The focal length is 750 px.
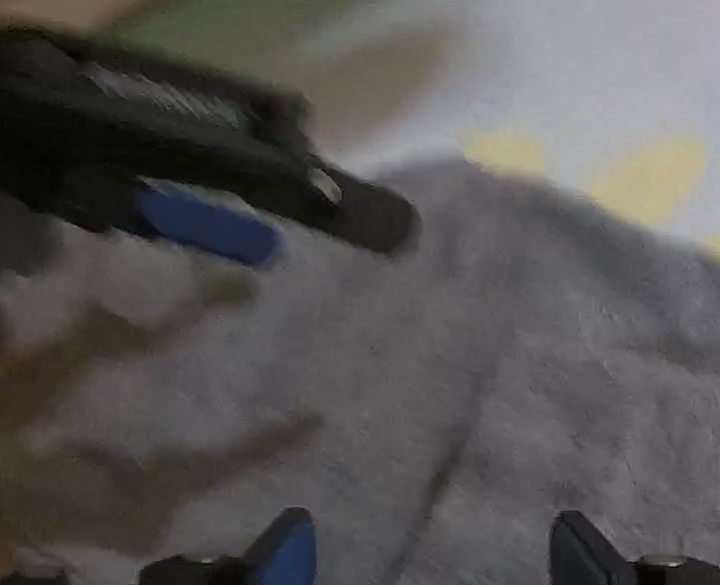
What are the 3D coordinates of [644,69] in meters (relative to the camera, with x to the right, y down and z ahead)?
(0.165, -0.135, 0.406)

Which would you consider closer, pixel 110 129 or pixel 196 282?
pixel 110 129

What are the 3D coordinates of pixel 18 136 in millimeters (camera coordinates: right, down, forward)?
(-75, -35, 148)

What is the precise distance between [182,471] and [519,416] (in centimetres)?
12.4

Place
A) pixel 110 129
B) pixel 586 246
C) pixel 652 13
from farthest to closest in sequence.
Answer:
pixel 652 13, pixel 586 246, pixel 110 129

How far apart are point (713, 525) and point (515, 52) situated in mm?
372

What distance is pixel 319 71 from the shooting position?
568 millimetres

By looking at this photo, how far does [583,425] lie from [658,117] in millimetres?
208

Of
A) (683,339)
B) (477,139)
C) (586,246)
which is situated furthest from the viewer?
(477,139)

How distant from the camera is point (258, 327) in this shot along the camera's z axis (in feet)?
1.01

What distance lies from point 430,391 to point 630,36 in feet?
1.06

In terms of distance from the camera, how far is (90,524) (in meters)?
0.26

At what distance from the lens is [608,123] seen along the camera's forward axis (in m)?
0.37

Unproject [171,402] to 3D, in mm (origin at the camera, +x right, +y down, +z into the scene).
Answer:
(-77, 43, 293)

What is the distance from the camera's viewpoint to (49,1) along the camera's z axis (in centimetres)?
71.8

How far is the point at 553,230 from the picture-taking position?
288mm

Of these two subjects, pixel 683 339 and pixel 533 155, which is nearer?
pixel 683 339

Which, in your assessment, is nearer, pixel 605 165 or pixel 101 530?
pixel 101 530

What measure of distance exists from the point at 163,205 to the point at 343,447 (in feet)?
0.36

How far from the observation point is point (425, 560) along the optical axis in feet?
0.69

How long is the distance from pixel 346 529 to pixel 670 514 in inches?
3.94

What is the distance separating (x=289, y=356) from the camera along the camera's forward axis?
0.950 feet

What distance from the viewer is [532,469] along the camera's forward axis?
0.728 ft
